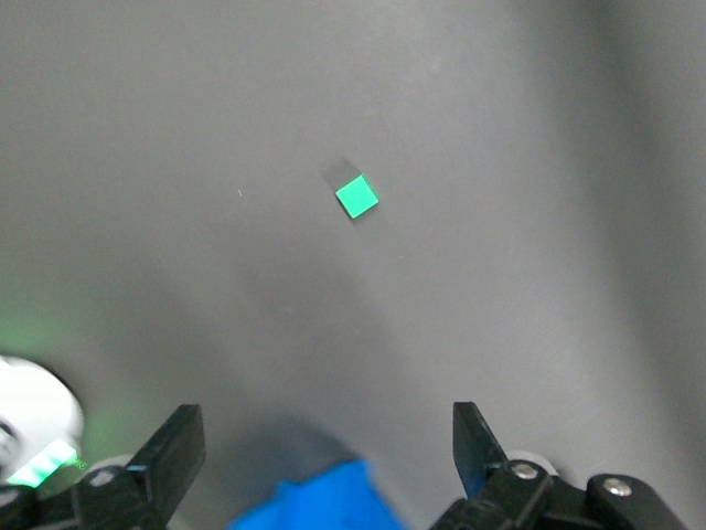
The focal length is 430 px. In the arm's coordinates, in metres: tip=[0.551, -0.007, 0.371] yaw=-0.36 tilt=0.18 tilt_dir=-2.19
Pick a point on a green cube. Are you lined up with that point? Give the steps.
Green cube: at (356, 195)
Going straight down, the gripper lands at: (361, 240)
Gap right in the picture ≈ -0.004 m
Gap up in the picture ≈ 0.057 m
Picture right, in the arm's axes = (cos(yaw), sin(yaw)) = (cos(-0.36), sin(-0.36)) = (0.936, -0.352)
Picture up, in the arm's axes = (-sin(yaw), cos(yaw)) = (0.352, 0.936)
Move = gap right * picture right + gap up * picture up = -0.004 * (0.936, -0.352) + 0.057 * (0.352, 0.936) = (0.016, 0.055) m
Target = tip + move = (0.551, -0.007) + (0.016, 0.055) = (0.567, 0.048) m
Length of the move = sqrt(0.016^2 + 0.055^2) = 0.057 m
Lined up (within 0.02 m)? 0.057 >= 0.02, so no
